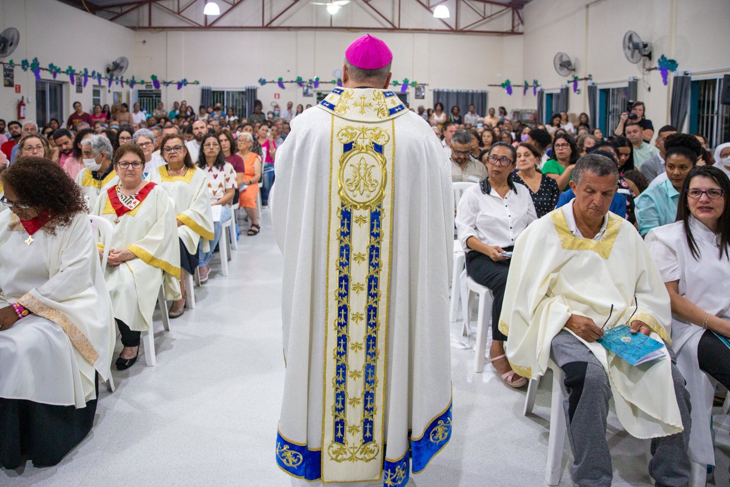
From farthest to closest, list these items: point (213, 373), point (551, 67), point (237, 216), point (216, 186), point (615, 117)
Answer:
point (551, 67) > point (615, 117) > point (237, 216) > point (216, 186) > point (213, 373)

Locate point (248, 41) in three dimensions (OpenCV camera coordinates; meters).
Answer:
(-3.19, -5.52, 17.17)

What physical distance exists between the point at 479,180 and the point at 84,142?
3075mm

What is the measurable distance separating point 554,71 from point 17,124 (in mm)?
11750

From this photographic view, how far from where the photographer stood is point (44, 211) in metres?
2.61

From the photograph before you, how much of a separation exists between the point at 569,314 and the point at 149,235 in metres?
2.36

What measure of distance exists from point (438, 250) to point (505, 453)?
41.5 inches

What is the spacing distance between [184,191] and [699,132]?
8.60 meters

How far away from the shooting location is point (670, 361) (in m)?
2.20

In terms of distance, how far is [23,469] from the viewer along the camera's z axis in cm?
245

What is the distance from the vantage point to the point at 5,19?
37.7ft

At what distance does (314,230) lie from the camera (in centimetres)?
204

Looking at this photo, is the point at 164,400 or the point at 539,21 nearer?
the point at 164,400

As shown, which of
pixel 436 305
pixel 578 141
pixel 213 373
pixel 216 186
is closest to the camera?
pixel 436 305

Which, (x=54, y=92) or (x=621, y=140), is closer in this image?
(x=621, y=140)

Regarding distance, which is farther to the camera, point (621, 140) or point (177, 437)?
point (621, 140)

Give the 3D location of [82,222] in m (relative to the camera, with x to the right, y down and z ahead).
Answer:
(-1.21, -0.09, 2.69)

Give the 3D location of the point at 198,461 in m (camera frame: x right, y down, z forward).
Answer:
(-0.66, 0.87, 2.51)

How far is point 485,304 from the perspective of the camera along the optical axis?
336 cm

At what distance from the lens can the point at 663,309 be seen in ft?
8.05

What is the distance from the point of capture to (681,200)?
2.62m

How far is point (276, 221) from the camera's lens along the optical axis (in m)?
2.12

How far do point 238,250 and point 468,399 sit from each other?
3.75 meters
